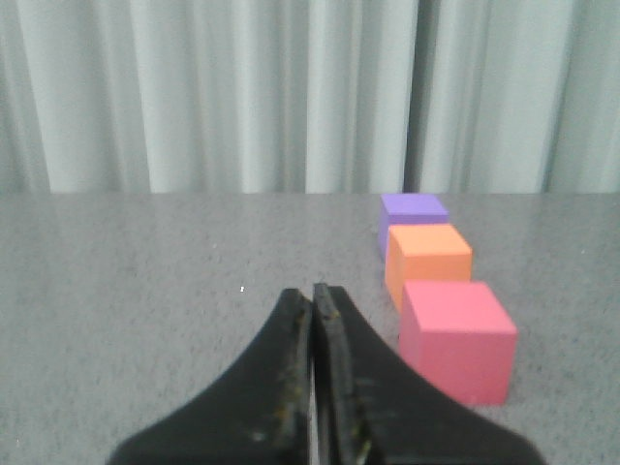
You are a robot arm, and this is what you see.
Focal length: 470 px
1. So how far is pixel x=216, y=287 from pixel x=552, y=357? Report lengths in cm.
The distance from pixel x=216, y=287 to pixel x=552, y=357 is 29.2 cm.
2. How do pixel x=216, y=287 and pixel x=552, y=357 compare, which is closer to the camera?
Depth-wise, of pixel x=216, y=287 and pixel x=552, y=357, the nearer is pixel x=552, y=357.
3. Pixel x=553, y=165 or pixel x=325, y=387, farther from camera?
Of pixel x=553, y=165 and pixel x=325, y=387, the more distant from the viewpoint is pixel x=553, y=165.
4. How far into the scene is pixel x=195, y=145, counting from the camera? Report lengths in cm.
The distance from the camera to pixel x=195, y=145 is 71.3 cm.
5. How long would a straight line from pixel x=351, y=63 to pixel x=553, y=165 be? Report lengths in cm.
Pixel x=351, y=63 and pixel x=553, y=165 are 36.7 cm apart.
